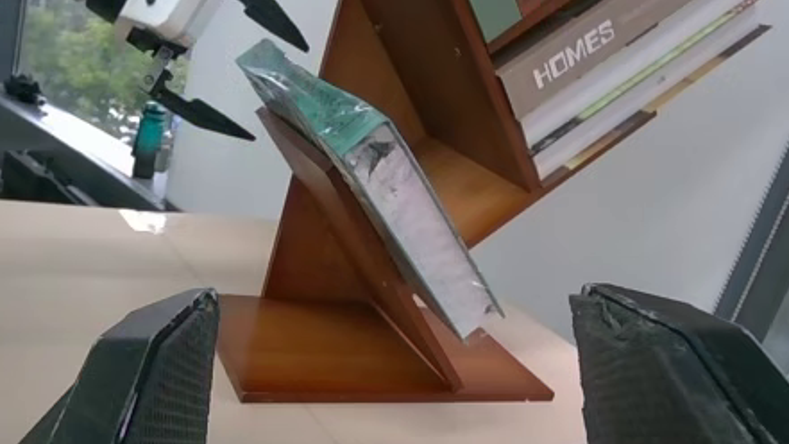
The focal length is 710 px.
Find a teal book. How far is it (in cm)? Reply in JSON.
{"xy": [362, 142], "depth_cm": 35.6}
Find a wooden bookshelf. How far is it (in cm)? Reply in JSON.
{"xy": [365, 333], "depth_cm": 56.8}
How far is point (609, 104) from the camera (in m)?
0.492
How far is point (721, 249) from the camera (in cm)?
74.1
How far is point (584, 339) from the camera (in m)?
0.100
